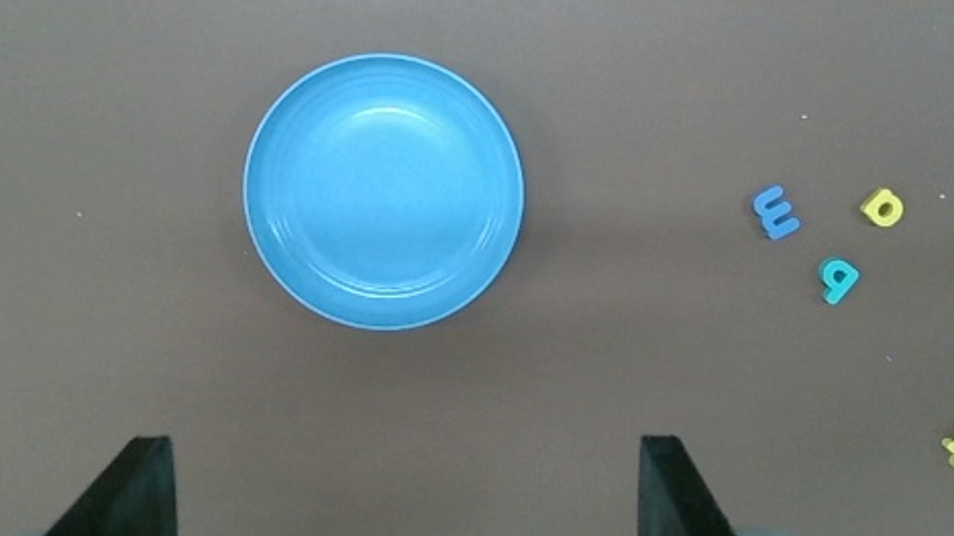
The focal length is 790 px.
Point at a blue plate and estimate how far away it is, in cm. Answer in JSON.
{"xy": [386, 194], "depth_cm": 57.9}
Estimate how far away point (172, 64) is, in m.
0.574
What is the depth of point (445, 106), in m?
0.569
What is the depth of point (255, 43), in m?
0.572
